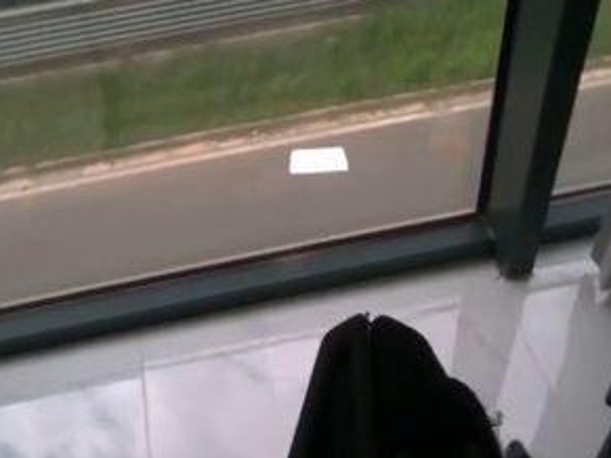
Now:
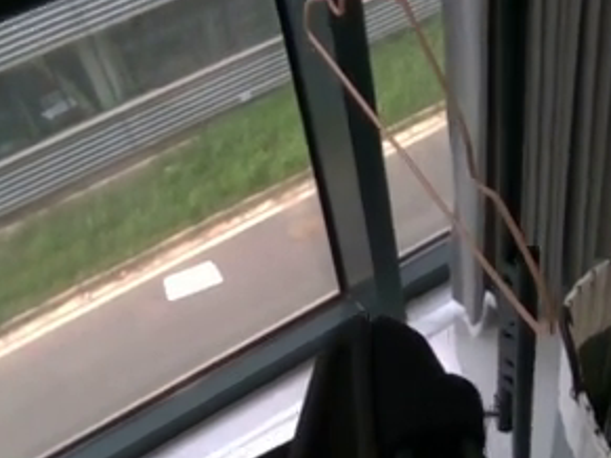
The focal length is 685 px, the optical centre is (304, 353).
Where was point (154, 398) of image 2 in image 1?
[257, 258]
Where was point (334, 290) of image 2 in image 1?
[470, 209]
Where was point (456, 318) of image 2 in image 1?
[586, 278]
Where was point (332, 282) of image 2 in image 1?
[470, 200]
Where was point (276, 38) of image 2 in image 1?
out of view
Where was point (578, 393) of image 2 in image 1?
out of view
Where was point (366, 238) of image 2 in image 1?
[526, 162]
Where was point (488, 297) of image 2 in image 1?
out of view
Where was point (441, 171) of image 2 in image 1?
out of view
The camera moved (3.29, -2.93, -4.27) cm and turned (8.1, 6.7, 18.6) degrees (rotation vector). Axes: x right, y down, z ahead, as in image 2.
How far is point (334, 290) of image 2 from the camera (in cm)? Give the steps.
In image 1: (470, 209)
Lens distortion: small
Corrected for the turn = (470, 209) rotated by (-8.1, -6.7, -18.6) degrees = (349, 277)
Shift in x = 349 - 334 = 15 px
Pixels from centre = 349 - 304 = 45 px
Depth = (focal length * move right - pixels from centre * move ahead) / shift = (685 * 3.29 - 45 * (-4.27)) / 15 = (2253.65 - (-192.15)) / 15 = 2445.8 / 15 = 163.1 cm
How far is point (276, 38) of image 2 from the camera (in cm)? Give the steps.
In image 1: out of view, so can't triangulate
Depth by eye ≈ 121.4 cm
